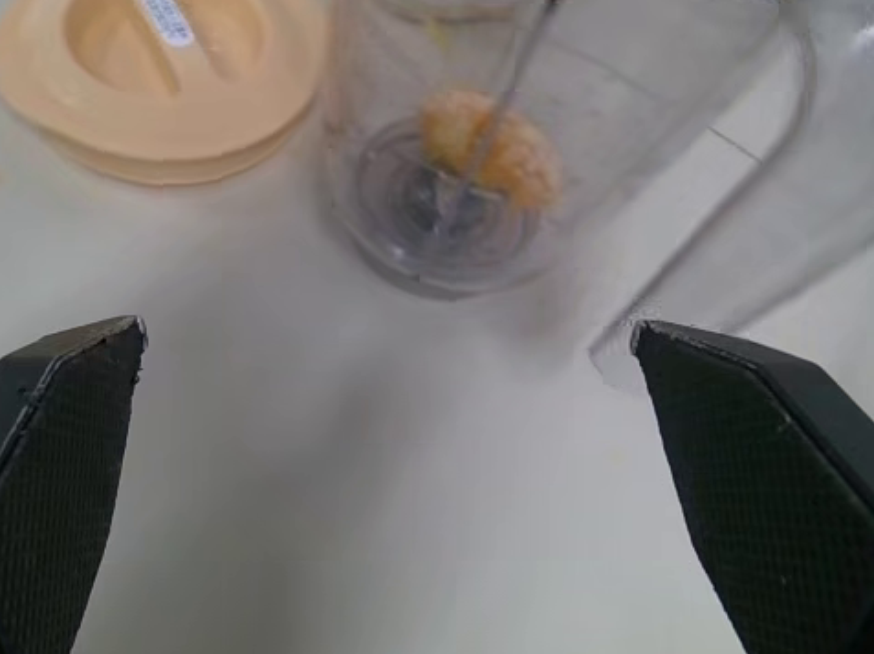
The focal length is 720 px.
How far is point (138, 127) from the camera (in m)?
0.278
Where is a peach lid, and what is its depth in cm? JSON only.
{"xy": [162, 54], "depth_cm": 29.5}
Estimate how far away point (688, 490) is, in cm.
8.7
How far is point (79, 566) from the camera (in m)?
0.074
